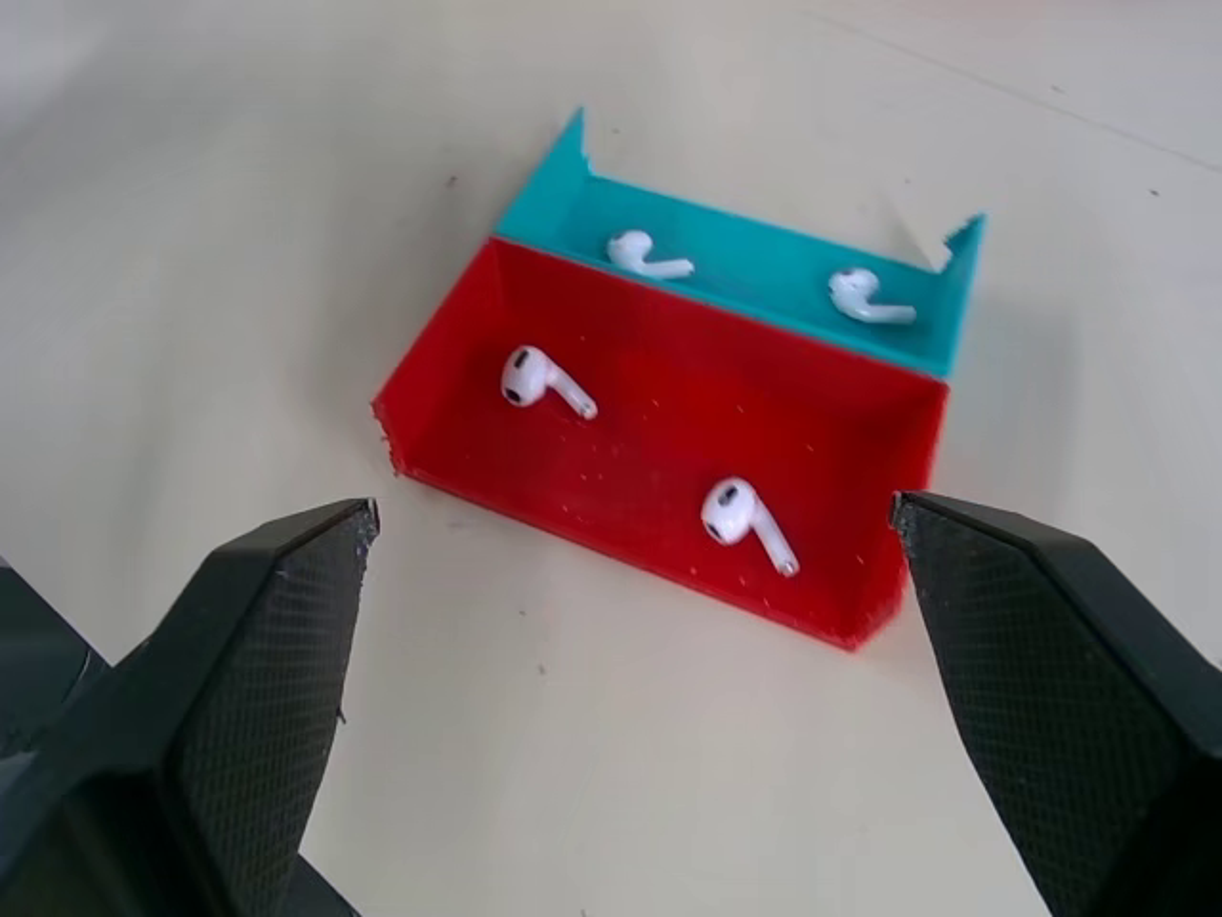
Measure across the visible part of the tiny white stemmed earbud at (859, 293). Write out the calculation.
True span ≈ 2.7 cm
Endpoints: (835, 273), (893, 323)
Span in pixels = √((893 − 835)² + (323 − 273)²) = 77 px
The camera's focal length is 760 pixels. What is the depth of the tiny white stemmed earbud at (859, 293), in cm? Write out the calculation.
Distance = focal length × true span ÷ span in pixels = 760 × 2.7 ÷ 77 = 26.6 cm
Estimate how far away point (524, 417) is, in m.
0.253
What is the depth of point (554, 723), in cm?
21.3
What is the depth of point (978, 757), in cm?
8.2
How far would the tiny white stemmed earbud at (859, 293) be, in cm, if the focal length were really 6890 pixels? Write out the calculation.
Distance = focal length × true span ÷ span in pixels = 6890 × 2.7 ÷ 77 = 241.6 cm
